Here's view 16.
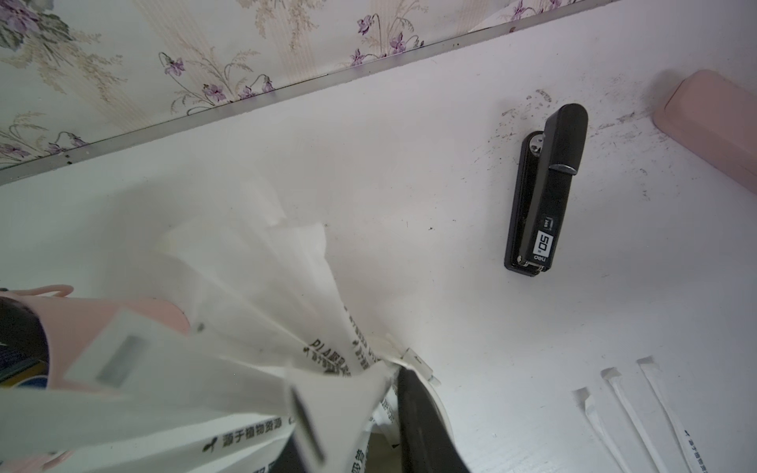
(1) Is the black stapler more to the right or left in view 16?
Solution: Right
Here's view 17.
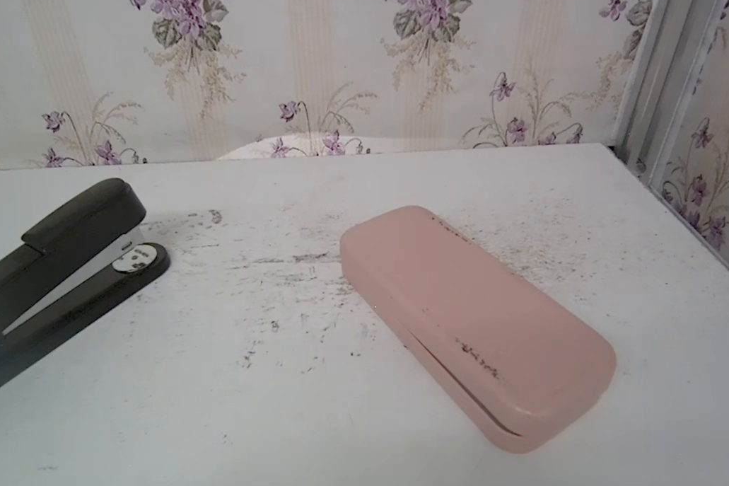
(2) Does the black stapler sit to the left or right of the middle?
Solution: Left
